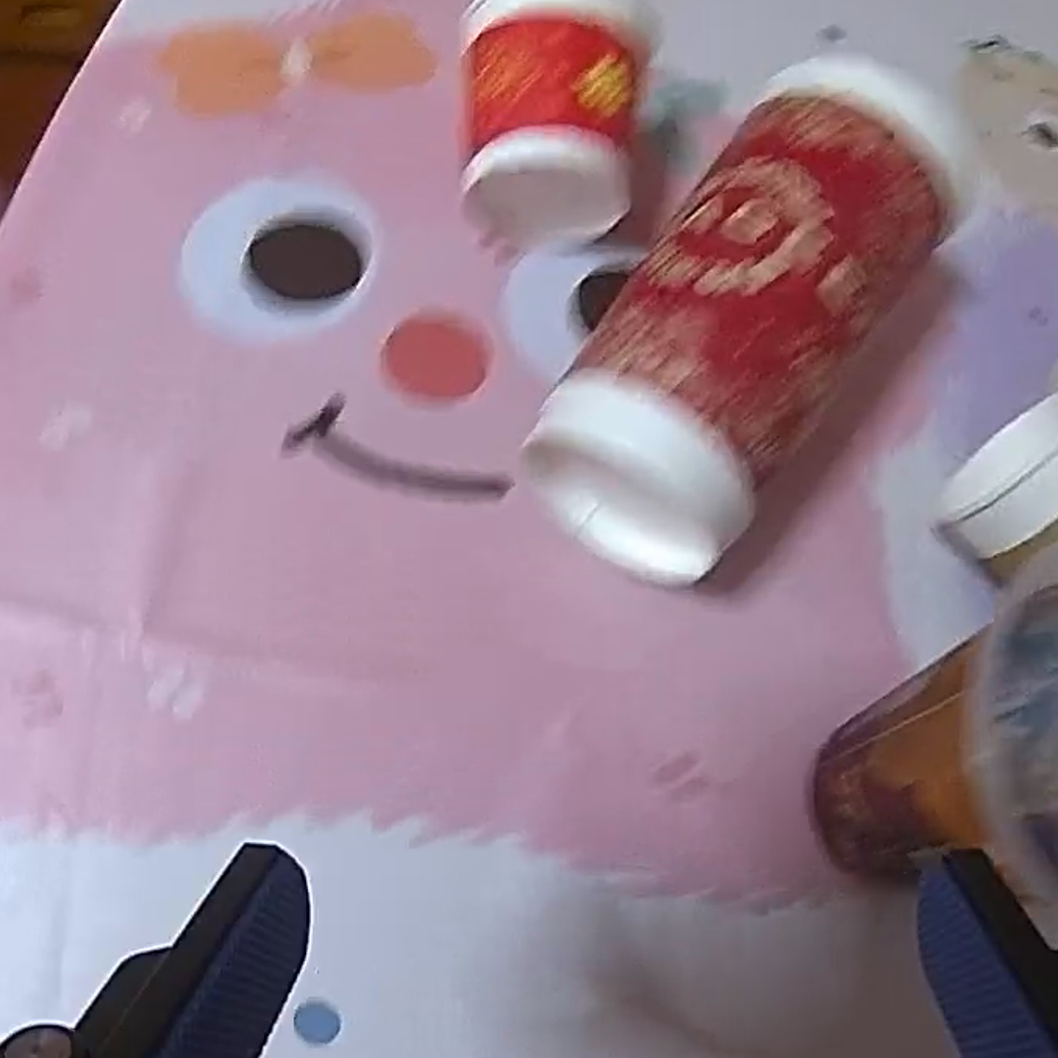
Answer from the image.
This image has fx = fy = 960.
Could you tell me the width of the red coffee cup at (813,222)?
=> about 6.7 centimetres
